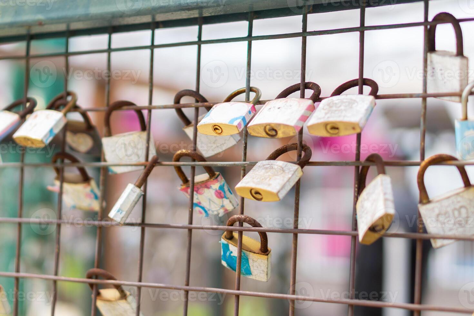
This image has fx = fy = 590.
Lengthwise, the padlock at 374,202 comes in at around 5.7 centimetres.
Taking depth into account, the rusty padlock shackle at 432,162 and the padlock at 374,202 are 6.0 centimetres apart.
Looking at the padlock at 374,202 and the pink floral padlock at 206,188, what sits nearer the lens is the padlock.
Lengthwise, the pink floral padlock at 206,188 comes in at around 6.1 centimetres.
The physical width of the rusty padlock shackle at 432,162 comes out to 3.2 centimetres.
